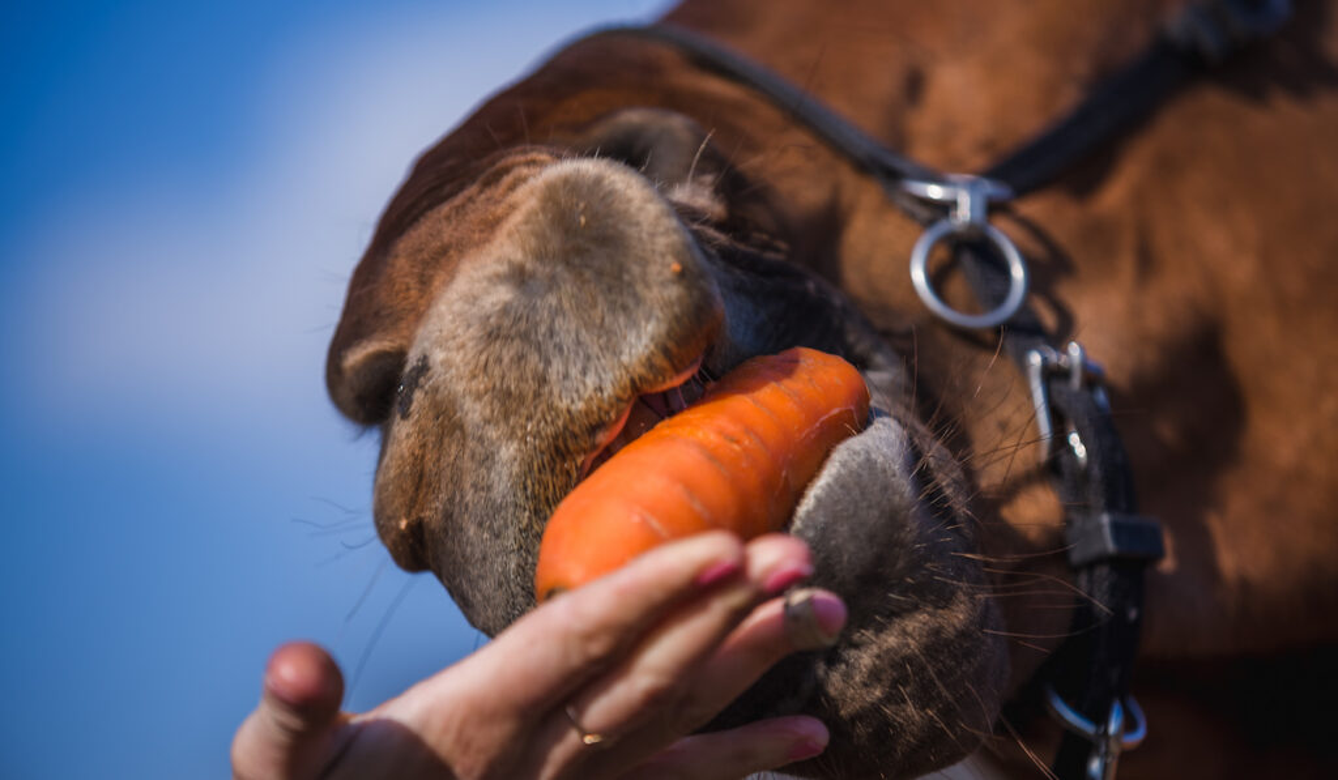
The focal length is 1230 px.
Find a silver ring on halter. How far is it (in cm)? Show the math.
Position in the image: (966, 227)
Opposite edges: (950, 175), (985, 327)
Span in the image = √((985 - 950)² + (327 - 175)²) = 156 px
Real span ≈ 5.3 cm
Distance = focal length × real span / span in the image = 1230 × 5.3 / 156 = 41.8 cm
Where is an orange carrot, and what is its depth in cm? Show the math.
Position in the image: (708, 467)
Opposite edges: (537, 568), (860, 376)
Span in the image = √((860 - 537)² + (568 - 376)²) = 376 px
Real span ≈ 8.7 cm
Distance = focal length × real span / span in the image = 1230 × 8.7 / 376 = 28.5 cm
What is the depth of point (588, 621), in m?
0.232
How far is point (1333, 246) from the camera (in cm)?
46.6
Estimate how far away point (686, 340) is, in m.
0.289
